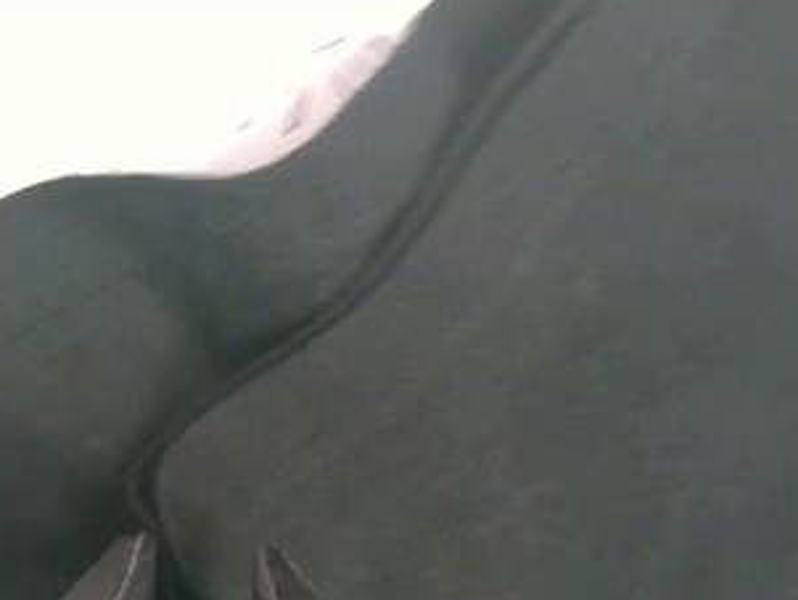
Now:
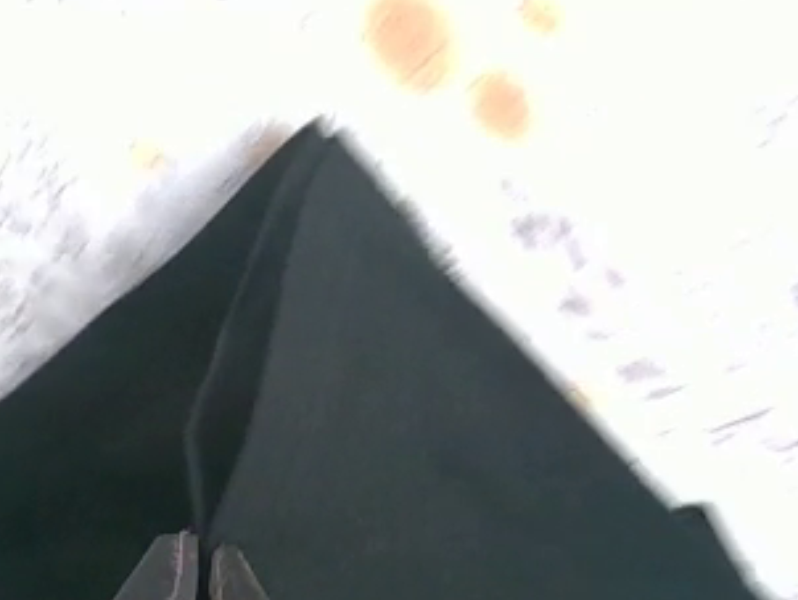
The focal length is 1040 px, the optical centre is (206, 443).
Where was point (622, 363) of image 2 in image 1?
out of view
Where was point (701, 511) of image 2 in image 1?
out of view
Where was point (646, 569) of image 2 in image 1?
out of view
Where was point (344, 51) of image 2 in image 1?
out of view
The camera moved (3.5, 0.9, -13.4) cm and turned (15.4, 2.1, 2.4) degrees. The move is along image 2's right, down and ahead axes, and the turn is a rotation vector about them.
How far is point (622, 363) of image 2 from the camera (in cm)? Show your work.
Same point in image 1: out of view, so can't triangulate
Estimated depth ≈ 36.6 cm
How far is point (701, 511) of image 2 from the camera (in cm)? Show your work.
Same point in image 1: out of view, so can't triangulate
Estimated depth ≈ 37.1 cm
